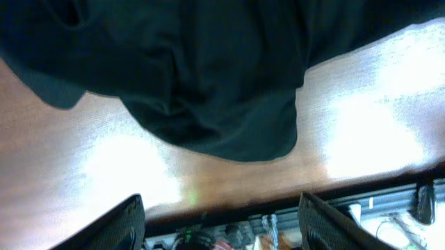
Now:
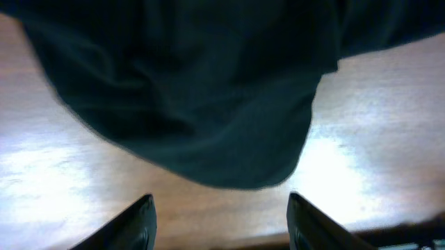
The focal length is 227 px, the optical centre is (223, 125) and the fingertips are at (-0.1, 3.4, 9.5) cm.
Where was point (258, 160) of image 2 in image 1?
[265, 142]
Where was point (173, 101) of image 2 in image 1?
[205, 119]
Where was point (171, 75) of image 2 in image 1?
[200, 104]
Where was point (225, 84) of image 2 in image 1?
[234, 103]
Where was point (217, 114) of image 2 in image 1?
[233, 121]
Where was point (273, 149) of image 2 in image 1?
[275, 134]
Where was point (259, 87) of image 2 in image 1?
[255, 101]
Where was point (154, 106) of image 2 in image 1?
[194, 122]
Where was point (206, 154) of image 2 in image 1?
[231, 144]
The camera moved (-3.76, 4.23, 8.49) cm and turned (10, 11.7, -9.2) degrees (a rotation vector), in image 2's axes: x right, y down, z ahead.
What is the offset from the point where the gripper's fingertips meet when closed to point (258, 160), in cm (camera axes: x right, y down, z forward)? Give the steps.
Match in image 1: (265, 142)
Lens distortion: small
Corrected for the turn = (265, 142) rotated by (-10, -11.7, 9.2) degrees = (212, 185)
Parallax in x = 212 - 258 = -46 px
Pixels from centre = 212 - 223 = -11 px
Depth = (focal length × move right - pixels from centre × move ahead) / parallax = (227 × (-3.76) - (-11) × 8.49) / (-46) = (-853.52 - (-93.39)) / (-46) = -760.13 / (-46) = 16.5 cm
Right of the camera = (x - centre x) × depth / focal length = (258 - 223) × 16.5 / 227 = 2.5 cm
Down from the camera = (y - centre y) × depth / focal length = (160 - 125) × 16.5 / 227 = 2.5 cm
From the fingertips = (right, down, depth) - fingertips = (2.5, 2.5, 16.5) - (-0.1, 3.4, 9.5) = (2.6, -0.9, 7.0) cm
Is that point where the fingertips would close? no
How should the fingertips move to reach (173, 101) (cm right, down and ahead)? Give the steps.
Match in image 1: (205, 119)
Lens distortion: small
Corrected for the turn = (205, 119) rotated by (-10, -11.7, 9.2) degrees = (155, 153)
Parallax in y = 153 - 101 = 52 px
Pixels from centre = 153 - 125 = 28 px
Depth = (focal length × move down - pixels from centre × move ahead) / parallax = (227 × 4.23 - 28 × 8.49) / 52 = (960.21 - 237.72) / 52 = 722.49 / 52 = 13.9 cm
Right of the camera = (x - centre x) × depth / focal length = (173 - 223) × 13.9 / 227 = -3.1 cm
Down from the camera = (y - centre y) × depth / focal length = (101 - 125) × 13.9 / 227 = -1.5 cm
From the fingertips = (right, down, depth) - fingertips = (-3.1, -1.5, 13.9) - (-0.1, 3.4, 9.5) = (-3.0, -4.9, 4.4) cm
Is that point where the fingertips would close? no
